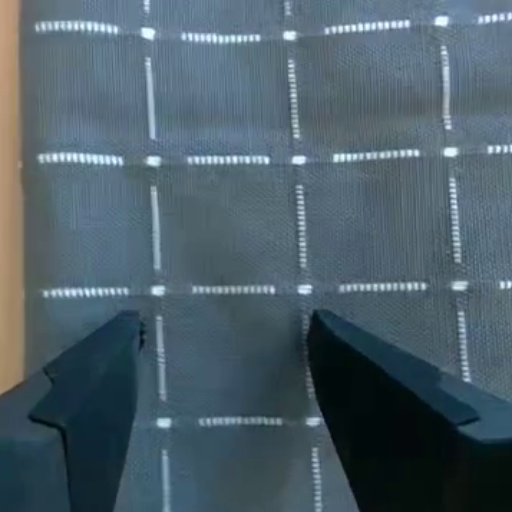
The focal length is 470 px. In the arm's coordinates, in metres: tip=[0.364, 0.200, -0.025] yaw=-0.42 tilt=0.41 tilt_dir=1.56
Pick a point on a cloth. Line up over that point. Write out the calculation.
Cloth: pixel (366, 158)
Going straight down, the gripper lands at: (242, 336)
Gap right in the picture ~ 0.030 m
Gap up in the picture ~ 0.044 m
Picture right, in the arm's axes = (cos(yaw), sin(yaw)) = (cos(-0.42), sin(-0.42)) = (0.913, -0.408)
Picture up, in the arm's axes = (-sin(yaw), cos(yaw)) = (0.408, 0.913)
Move = gap right * picture right + gap up * picture up = 0.030 * (0.913, -0.408) + 0.044 * (0.408, 0.913) = (0.045, 0.028) m
New position = tip + move = (0.364, 0.200) + (0.045, 0.028) = (0.409, 0.228) m
Distance to move = sqrt(0.045**2 + 0.028**2) = 0.053 m
Lined up already (within 0.02 m)? 0.053 >= 0.02, so no
